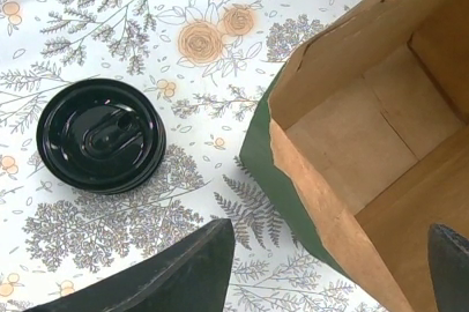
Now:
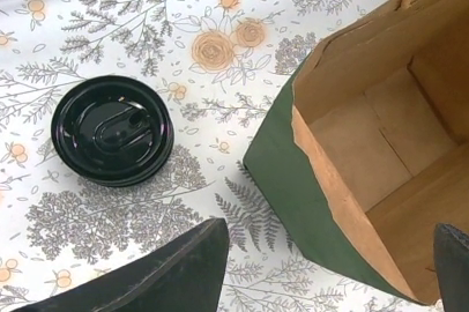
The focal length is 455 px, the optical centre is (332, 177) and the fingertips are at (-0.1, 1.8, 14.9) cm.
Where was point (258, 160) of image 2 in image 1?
[251, 159]
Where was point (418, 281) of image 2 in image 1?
[422, 291]
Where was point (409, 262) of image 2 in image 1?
[413, 269]
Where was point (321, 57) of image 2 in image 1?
[302, 60]
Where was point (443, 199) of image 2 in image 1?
[449, 189]
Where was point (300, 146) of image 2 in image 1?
[282, 167]
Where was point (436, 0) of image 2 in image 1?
out of view
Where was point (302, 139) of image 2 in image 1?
[284, 158]
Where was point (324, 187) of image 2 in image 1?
[312, 209]
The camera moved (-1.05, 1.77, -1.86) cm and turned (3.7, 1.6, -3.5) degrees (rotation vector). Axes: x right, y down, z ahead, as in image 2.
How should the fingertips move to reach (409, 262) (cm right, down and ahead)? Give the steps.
Same point in image 1: (413, 269)
Lens distortion: small
With the camera's turn undone = (413, 269) rotated by (-3.7, -1.6, 3.5) degrees = (394, 304)
Parallax in y = 304 - 262 = 42 px
Pixels from centre = 304 - 177 = 127 px
Depth = (focal length × move down - pixels from centre × move ahead) / parallax = (455 × 1.77 - 127 × (-1.86)) / 42 = (805.35 - (-236.22)) / 42 = 1041.57 / 42 = 24.8 cm
Right of the camera = (x - centre x) × depth / focal length = (409 - 332) × 24.8 / 455 = 4.2 cm
Down from the camera = (y - centre y) × depth / focal length = (262 - 177) × 24.8 / 455 = 4.6 cm
From the fingertips = (right, down, depth) - fingertips = (4.2, 4.6, 24.8) - (-0.1, 1.8, 14.9) = (4.3, 2.8, 9.9) cm
Would the fingertips close on that exact spot? no
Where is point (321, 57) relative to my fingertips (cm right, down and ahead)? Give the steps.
Same point in image 1: (302, 60)
Lens distortion: small
With the camera's turn undone = (302, 60) rotated by (-3.7, -1.6, 3.5) degrees = (296, 89)
Parallax in y = 89 - 57 = 32 px
Pixels from centre = 89 - 177 = -88 px
Depth = (focal length × move down - pixels from centre × move ahead) / parallax = (455 × 1.77 - (-88) × (-1.86)) / 32 = (805.35 - 163.68) / 32 = 641.67 / 32 = 20.1 cm
Right of the camera = (x - centre x) × depth / focal length = (321 - 332) × 20.1 / 455 = -0.5 cm
Down from the camera = (y - centre y) × depth / focal length = (57 - 177) × 20.1 / 455 = -5.3 cm
From the fingertips = (right, down, depth) - fingertips = (-0.5, -5.3, 20.1) - (-0.1, 1.8, 14.9) = (-0.4, -7.1, 5.2) cm
Would the fingertips close on that exact spot? no
